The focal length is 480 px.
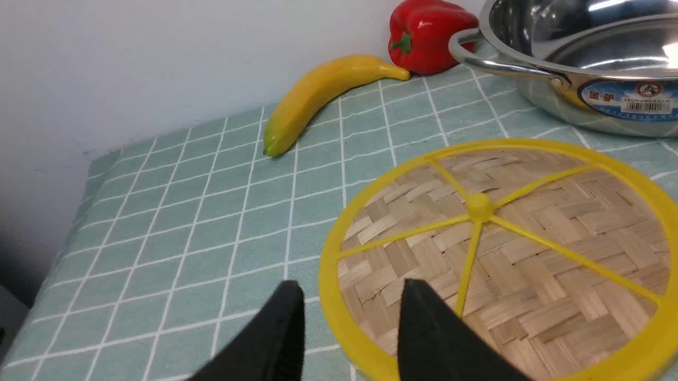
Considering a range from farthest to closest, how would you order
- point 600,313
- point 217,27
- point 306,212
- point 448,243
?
point 217,27
point 306,212
point 448,243
point 600,313

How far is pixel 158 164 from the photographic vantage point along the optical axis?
0.532 m

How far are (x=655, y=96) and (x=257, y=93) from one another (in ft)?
1.306

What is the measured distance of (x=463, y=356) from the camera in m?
0.081

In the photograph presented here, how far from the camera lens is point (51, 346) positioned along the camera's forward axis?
1.189ft

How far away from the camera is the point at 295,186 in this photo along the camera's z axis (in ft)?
1.397

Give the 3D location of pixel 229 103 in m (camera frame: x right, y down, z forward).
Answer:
(-0.132, -0.110, 0.562)

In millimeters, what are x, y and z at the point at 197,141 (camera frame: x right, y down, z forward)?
(-165, -63, 547)

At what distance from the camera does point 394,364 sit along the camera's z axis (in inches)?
10.01

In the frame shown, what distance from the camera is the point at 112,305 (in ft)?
1.240

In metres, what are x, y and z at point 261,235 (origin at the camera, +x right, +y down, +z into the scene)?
(-0.066, 0.032, 0.389)

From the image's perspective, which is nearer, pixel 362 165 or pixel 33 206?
pixel 362 165

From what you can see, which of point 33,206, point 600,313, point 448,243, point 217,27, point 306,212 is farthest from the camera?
point 33,206

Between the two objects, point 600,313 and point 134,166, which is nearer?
point 600,313

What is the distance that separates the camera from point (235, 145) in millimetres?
513

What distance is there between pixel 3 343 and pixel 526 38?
0.638m

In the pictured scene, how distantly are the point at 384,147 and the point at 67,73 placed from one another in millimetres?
358

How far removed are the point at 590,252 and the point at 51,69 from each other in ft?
1.772

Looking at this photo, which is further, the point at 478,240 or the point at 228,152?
the point at 228,152

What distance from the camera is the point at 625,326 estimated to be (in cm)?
23.6

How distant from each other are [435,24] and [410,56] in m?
0.041

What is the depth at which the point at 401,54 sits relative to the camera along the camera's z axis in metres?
0.499

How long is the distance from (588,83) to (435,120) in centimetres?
15.1
